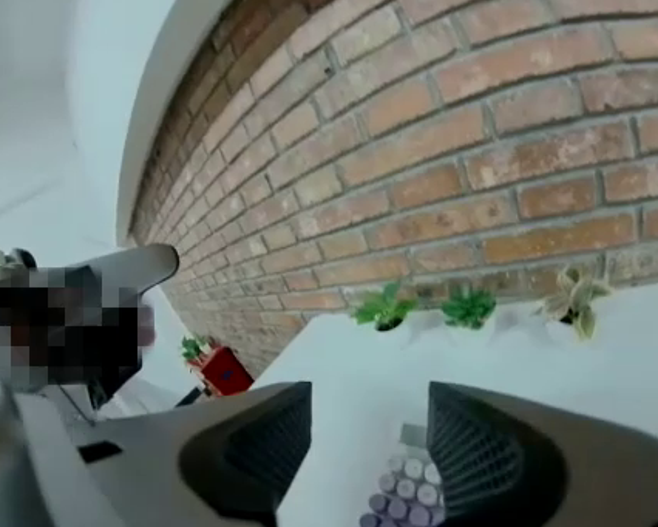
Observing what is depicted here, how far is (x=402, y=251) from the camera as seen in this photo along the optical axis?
1.239ft

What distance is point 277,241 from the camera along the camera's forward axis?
554mm

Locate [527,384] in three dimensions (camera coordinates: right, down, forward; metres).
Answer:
(0.213, 0.135, 0.182)

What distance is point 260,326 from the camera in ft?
2.772

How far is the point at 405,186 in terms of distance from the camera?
0.324 meters

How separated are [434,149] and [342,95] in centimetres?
16.4

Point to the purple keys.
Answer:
(400, 507)

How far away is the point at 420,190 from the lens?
0.314 m

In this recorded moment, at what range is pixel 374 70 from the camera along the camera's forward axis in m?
0.269

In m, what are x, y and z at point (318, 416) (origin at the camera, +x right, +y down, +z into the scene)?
(-0.020, 0.215, 0.298)

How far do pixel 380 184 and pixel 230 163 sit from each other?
38.0 cm

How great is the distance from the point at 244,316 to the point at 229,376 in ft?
2.035

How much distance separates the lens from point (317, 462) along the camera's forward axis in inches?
9.10

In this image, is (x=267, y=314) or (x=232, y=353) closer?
(x=267, y=314)

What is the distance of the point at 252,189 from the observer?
52.3cm

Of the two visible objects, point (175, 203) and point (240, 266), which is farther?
point (175, 203)

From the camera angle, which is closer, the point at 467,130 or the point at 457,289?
the point at 467,130

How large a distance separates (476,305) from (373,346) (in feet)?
0.644
